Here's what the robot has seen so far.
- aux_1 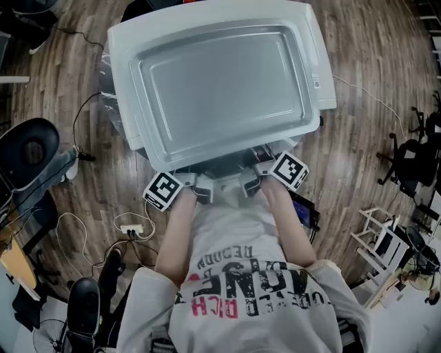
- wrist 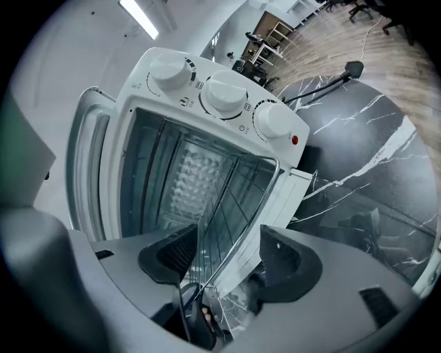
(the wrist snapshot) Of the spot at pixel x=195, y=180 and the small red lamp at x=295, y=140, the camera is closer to the small red lamp at x=295, y=140.
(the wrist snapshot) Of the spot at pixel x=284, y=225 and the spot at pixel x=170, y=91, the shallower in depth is the spot at pixel x=170, y=91.
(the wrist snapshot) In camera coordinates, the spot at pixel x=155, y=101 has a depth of eight centimetres.
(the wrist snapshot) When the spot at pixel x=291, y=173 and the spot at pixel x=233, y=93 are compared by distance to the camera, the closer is the spot at pixel x=233, y=93.
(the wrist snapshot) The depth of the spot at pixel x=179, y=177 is thirty-four centimetres.
